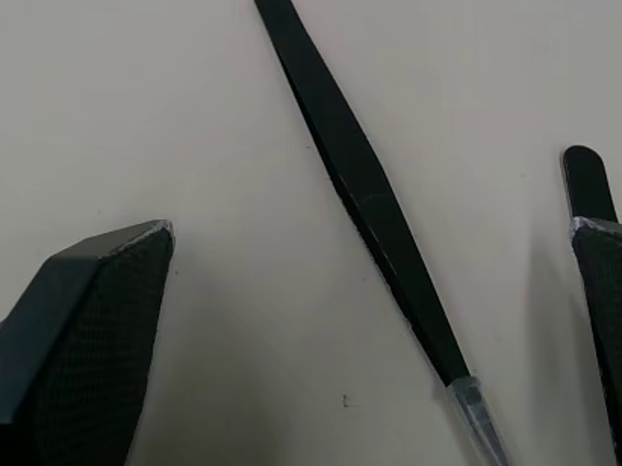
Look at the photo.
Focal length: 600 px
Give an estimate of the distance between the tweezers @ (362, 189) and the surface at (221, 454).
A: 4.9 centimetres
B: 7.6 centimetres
A
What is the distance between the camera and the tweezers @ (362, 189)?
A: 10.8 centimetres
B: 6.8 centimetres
A
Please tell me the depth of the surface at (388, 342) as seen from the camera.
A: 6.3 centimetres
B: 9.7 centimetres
B
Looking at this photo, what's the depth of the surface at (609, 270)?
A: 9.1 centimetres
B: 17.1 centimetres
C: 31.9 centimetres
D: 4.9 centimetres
A
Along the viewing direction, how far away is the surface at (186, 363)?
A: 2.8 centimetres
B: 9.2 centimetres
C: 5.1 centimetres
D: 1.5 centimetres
B
